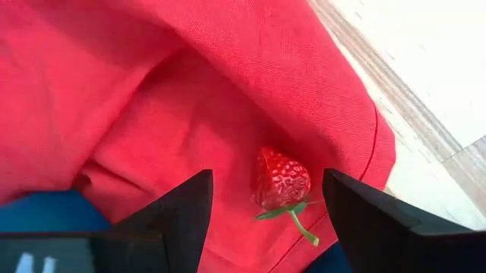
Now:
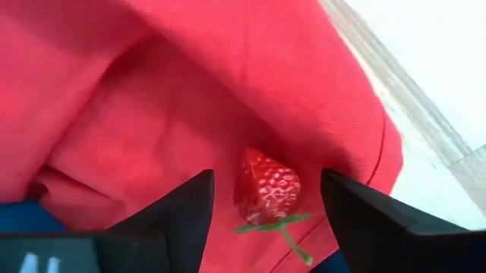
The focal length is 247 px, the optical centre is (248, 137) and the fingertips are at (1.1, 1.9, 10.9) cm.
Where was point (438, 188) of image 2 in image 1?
[433, 181]
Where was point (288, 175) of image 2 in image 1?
[297, 167]
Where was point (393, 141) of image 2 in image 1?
[387, 137]
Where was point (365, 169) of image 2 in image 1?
[360, 162]
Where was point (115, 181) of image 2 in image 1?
[147, 174]
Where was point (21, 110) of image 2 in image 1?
[73, 114]
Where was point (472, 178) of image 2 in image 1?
[464, 173]
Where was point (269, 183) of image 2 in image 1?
[281, 173]
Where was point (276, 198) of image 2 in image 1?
[287, 185]
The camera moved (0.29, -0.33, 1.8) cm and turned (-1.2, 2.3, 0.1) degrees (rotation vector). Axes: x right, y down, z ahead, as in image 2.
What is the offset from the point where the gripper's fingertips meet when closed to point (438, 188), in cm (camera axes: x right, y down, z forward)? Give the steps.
Same point in image 1: (433, 181)
Lens distortion: small
Corrected for the turn = (433, 181) rotated by (1.2, -2.3, -0.1) degrees = (417, 174)
Disparity in x = 417 - 438 = -21 px
Pixels from centre = 417 - 248 = 169 px
Depth = (focal length * move right - pixels from centre * move ahead) / disparity = (247 * 0.29 - 169 * 1.8) / (-21) = (71.63 - 304.2) / (-21) = -232.57 / (-21) = 11.1 cm
Right of the camera = (x - centre x) * depth / focal length = (438 - 248) * 11.1 / 247 = 8.5 cm
Down from the camera = (y - centre y) * depth / focal length = (188 - 137) * 11.1 / 247 = 2.3 cm
From the fingertips = (right, down, depth) - fingertips = (8.5, 2.3, 11.1) - (1.1, 1.9, 10.9) = (7.4, 0.4, 0.2) cm
Between the fingers? no
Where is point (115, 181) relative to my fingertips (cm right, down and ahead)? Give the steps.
Same point in image 1: (147, 174)
Lens distortion: small
Corrected for the turn = (147, 174) rotated by (1.2, -2.3, -0.1) degrees = (136, 170)
Disparity in x = 136 - 115 = 21 px
Pixels from centre = 136 - 248 = -112 px
Depth = (focal length * move right - pixels from centre * move ahead) / disparity = (247 * 0.29 - (-112) * 1.8) / 21 = (71.63 - (-201.6)) / 21 = 273.23 / 21 = 13.0 cm
Right of the camera = (x - centre x) * depth / focal length = (115 - 248) * 13.0 / 247 = -7.0 cm
Down from the camera = (y - centre y) * depth / focal length = (181 - 137) * 13.0 / 247 = 2.3 cm
From the fingertips = (right, down, depth) - fingertips = (-7.0, 2.3, 13.0) - (1.1, 1.9, 10.9) = (-8.1, 0.4, 2.1) cm
Between the fingers? no
